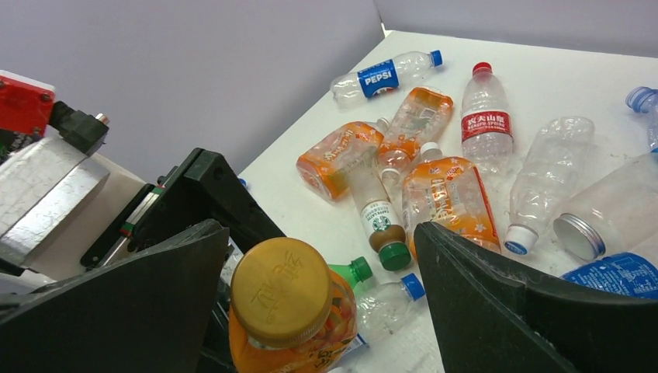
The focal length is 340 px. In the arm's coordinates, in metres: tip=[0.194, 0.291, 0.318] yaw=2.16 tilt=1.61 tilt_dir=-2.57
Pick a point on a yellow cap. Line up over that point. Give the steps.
Yellow cap: at (282, 279)
Going straight down, the gripper lands: below the picture
Gap right in the picture ~ -0.011 m
Gap up in the picture ~ -0.027 m, after correcting for the viewing angle (in raw pixels, the point is above the landing spot)
Picture right, in the arm's axes = (cos(yaw), sin(yaw)) = (cos(2.16), sin(2.16)) = (-0.556, 0.831)
Picture up, in the arm's axes = (-sin(yaw), cos(yaw)) = (-0.831, -0.556)
Move = gap right * picture right + gap up * picture up = -0.011 * (-0.556, 0.831) + (-0.027) * (-0.831, -0.556) = (0.029, 0.006) m
Target = tip + move = (0.194, 0.291) + (0.029, 0.006) = (0.223, 0.297) m
Length of the move = sqrt(0.029**2 + 0.006**2) = 0.030 m
Lined up before the move (within 0.02 m)? 0.030 >= 0.02, so no
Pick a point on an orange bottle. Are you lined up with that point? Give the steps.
Orange bottle: at (293, 305)
Going straight down, the gripper lands: below the picture
Gap right in the picture ~ -0.008 m
Gap up in the picture ~ -0.037 m, after correcting for the viewing angle (in raw pixels, the point is above the landing spot)
Picture right, in the arm's axes = (cos(yaw), sin(yaw)) = (cos(2.16), sin(2.16)) = (-0.556, 0.831)
Picture up, in the arm's axes = (-sin(yaw), cos(yaw)) = (-0.831, -0.556)
Move = gap right * picture right + gap up * picture up = -0.008 * (-0.556, 0.831) + (-0.037) * (-0.831, -0.556) = (0.035, 0.014) m
Target = tip + move = (0.194, 0.291) + (0.035, 0.014) = (0.229, 0.305) m
Length of the move = sqrt(0.035**2 + 0.014**2) = 0.038 m
Lined up (within 0.02 m)? 0.038 >= 0.02, so no
